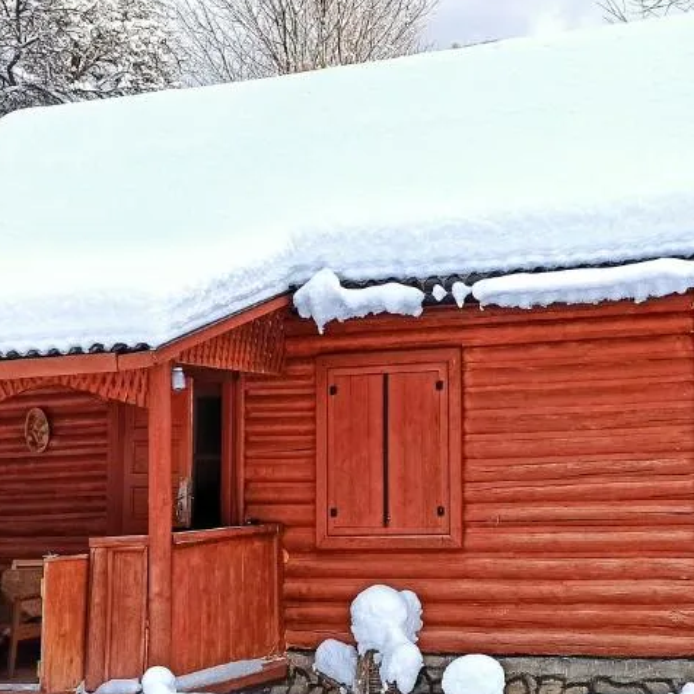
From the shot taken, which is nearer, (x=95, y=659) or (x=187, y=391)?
(x=95, y=659)

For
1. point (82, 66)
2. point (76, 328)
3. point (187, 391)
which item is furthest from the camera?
point (82, 66)

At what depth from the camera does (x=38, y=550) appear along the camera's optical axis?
12.8 meters

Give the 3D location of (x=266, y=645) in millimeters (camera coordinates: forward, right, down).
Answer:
(10946, -680, 2506)

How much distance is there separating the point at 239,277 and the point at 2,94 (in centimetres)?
1969

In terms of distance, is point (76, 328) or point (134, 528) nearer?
point (76, 328)

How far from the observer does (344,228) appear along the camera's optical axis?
11.2 metres

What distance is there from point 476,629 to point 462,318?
255 centimetres

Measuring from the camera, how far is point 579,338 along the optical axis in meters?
10.6

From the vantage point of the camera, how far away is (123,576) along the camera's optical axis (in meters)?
9.69

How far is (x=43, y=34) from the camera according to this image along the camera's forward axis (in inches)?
1155

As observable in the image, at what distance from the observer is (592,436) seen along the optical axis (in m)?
10.4

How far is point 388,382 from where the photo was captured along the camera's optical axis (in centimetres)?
1102

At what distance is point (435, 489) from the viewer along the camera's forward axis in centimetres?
1079

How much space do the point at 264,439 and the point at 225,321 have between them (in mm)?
1965

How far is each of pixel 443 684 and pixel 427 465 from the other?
7.44 feet

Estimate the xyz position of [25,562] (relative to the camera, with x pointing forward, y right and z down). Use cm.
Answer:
(1082, -268, 179)

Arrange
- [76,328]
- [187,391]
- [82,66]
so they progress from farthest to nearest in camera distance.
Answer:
[82,66] → [187,391] → [76,328]

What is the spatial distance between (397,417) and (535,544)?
1.54 meters

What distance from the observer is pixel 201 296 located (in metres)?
9.74

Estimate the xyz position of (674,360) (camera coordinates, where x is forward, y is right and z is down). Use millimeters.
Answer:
(10241, 2559, 108)

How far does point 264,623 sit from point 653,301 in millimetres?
4152
